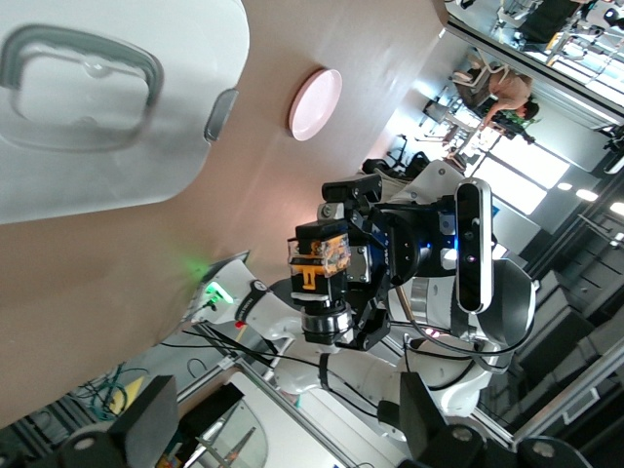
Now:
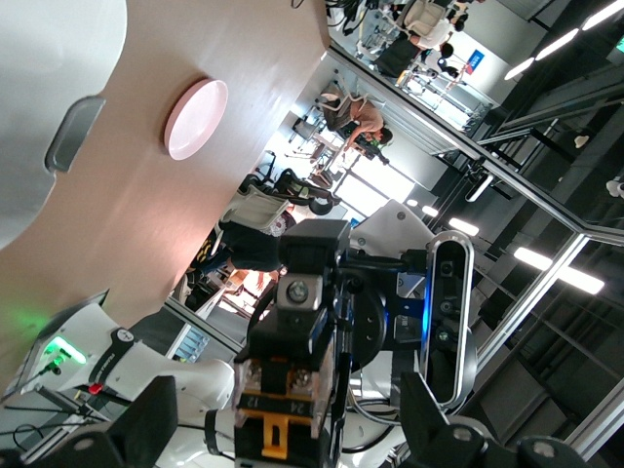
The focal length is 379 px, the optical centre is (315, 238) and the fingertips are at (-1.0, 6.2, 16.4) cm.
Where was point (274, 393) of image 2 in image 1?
[305, 254]
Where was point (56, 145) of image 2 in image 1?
[209, 123]
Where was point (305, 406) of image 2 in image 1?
[320, 260]
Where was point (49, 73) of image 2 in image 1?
[207, 81]
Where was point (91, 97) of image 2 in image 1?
[229, 90]
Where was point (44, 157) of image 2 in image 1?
[203, 130]
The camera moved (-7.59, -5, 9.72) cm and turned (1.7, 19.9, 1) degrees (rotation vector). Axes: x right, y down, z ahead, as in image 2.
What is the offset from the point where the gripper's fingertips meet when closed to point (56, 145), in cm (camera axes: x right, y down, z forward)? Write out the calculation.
In image 1: (209, 123)
Lens distortion: small
With the camera's turn undone = (209, 123) rotated by (-1.7, -19.9, -1) degrees = (44, 119)
Disparity in y = 119 - 145 = -26 px
Pixels from centre = 119 - 238 = -119 px
Depth = (focal length × move down - pixels from centre × move ahead) / disparity = (379 × (-5) - (-119) × 9.72) / (-26) = (-1895 - (-1156.68)) / (-26) = -738.32 / (-26) = 28.4 cm
Right of the camera ≈ -19.6 cm
Down from the camera ≈ -7.0 cm
From the fingertips = (right, down, depth) - fingertips = (-19.6, -7.0, 28.4) - (-1.0, 6.2, 16.4) = (-18.6, -13.2, 12.0) cm
Between the fingers? no
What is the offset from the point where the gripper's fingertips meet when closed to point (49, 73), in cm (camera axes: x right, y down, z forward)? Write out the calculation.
In image 1: (207, 81)
Lens distortion: small
With the camera's turn undone = (207, 81) rotated by (-1.7, -19.9, -1) degrees = (41, 70)
Disparity in x = 41 - 49 = -8 px, too small to triangulate
Estimated depth ≈ 23.6 cm
Right of the camera ≈ -16.8 cm
Down from the camera ≈ -10.4 cm
From the fingertips = (right, down, depth) - fingertips = (-16.8, -10.4, 23.6) - (-1.0, 6.2, 16.4) = (-15.8, -16.6, 7.2) cm
Between the fingers? no
